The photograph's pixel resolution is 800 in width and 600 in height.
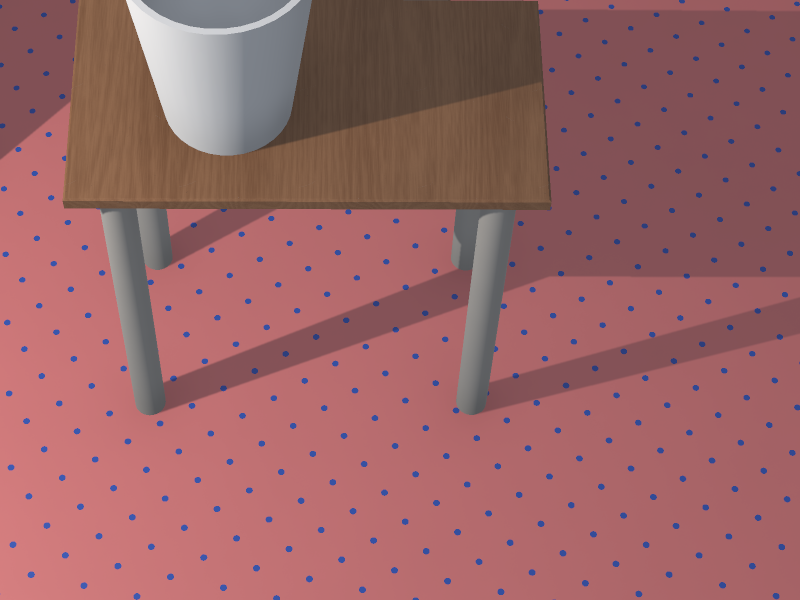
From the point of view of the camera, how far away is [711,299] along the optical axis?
110.0 cm

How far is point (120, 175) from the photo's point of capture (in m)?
0.870

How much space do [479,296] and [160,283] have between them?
0.731 ft

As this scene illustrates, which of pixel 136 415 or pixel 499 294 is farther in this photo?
pixel 136 415

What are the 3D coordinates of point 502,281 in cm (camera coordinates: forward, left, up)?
(94.2, -4.9, 0.9)

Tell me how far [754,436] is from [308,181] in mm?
322

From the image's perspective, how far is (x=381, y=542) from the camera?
1.019 meters

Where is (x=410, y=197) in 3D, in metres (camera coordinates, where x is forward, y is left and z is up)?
(0.869, -0.005, 0.045)

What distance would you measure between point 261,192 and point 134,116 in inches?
2.78

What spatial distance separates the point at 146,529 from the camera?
101.9 cm

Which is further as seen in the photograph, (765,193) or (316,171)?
(765,193)

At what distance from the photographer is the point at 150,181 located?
86.9cm

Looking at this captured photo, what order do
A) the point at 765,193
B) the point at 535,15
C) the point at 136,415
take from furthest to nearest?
1. the point at 765,193
2. the point at 136,415
3. the point at 535,15

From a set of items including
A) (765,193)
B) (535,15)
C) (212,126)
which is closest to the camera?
(212,126)

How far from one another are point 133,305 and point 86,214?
17.8 centimetres

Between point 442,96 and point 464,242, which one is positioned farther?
point 464,242

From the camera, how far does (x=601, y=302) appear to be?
43.16 inches

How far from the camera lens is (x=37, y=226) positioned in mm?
1109

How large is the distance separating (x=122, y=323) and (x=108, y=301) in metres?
0.117

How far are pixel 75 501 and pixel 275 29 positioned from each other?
0.337m

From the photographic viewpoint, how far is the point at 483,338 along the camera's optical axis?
985 millimetres

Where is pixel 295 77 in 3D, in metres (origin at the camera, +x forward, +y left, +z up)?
(0.857, 0.046, 0.097)

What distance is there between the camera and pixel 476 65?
90.7cm
